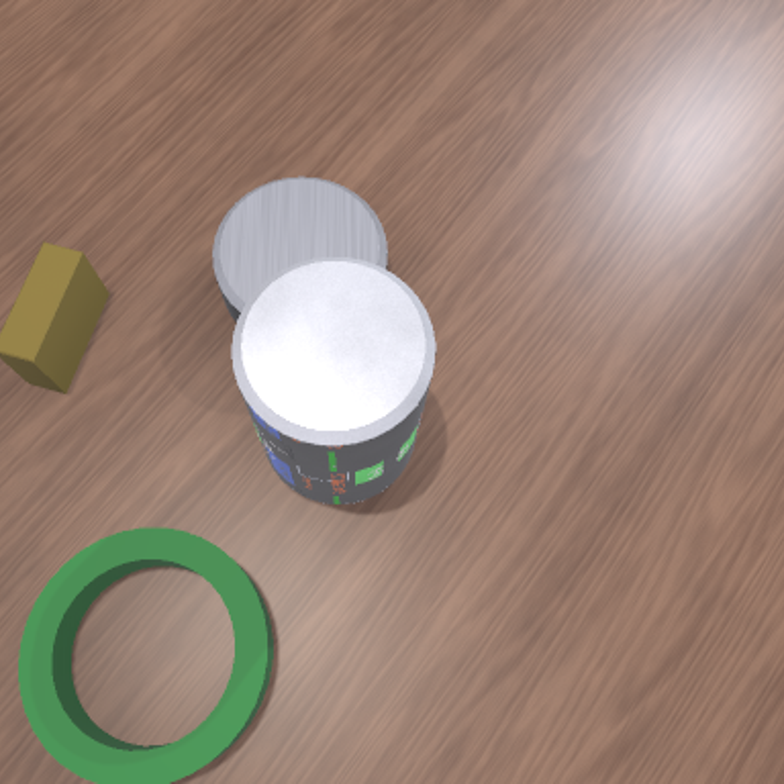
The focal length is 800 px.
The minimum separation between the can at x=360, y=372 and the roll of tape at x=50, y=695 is 1.6 inches.
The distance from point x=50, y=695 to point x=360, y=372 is 7.4 inches.
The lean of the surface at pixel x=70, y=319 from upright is 0°.
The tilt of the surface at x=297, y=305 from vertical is 90°.
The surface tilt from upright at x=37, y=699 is 90°.
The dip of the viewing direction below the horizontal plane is 70°.
